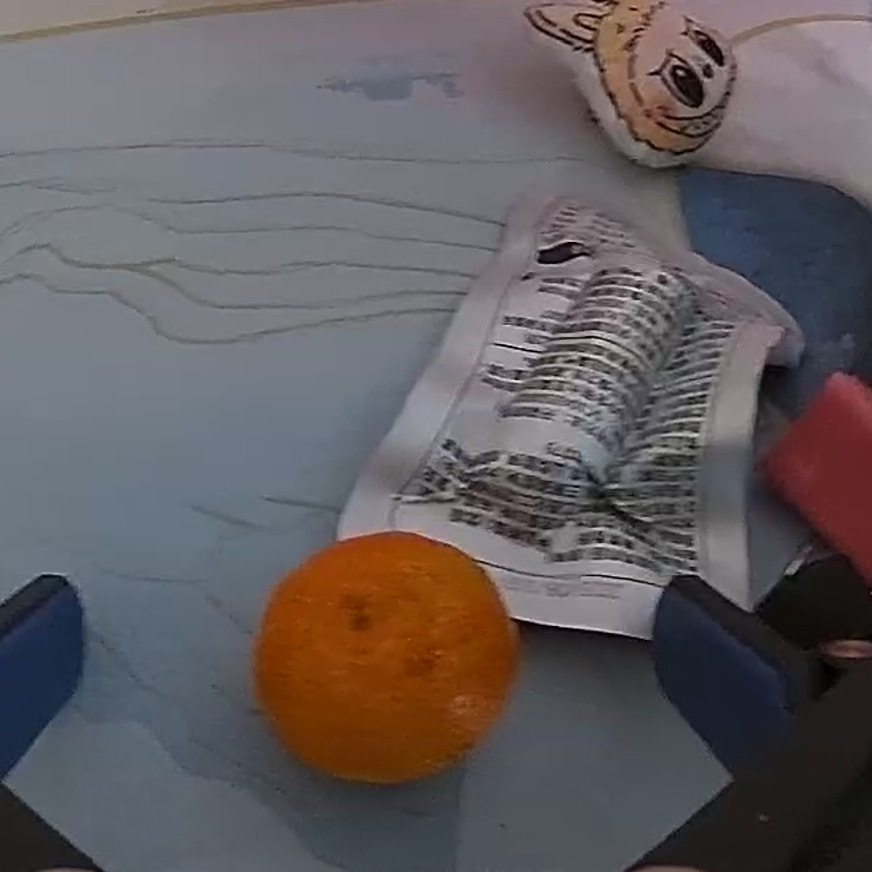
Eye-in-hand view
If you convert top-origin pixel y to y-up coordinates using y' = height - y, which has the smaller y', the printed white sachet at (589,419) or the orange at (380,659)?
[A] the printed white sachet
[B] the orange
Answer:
[B]
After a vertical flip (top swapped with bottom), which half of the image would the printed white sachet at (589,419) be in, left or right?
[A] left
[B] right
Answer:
[B]
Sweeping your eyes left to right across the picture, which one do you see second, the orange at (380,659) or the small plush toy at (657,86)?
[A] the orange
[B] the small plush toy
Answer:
[B]
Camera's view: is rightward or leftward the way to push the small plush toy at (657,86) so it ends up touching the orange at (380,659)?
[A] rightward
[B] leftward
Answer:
[B]
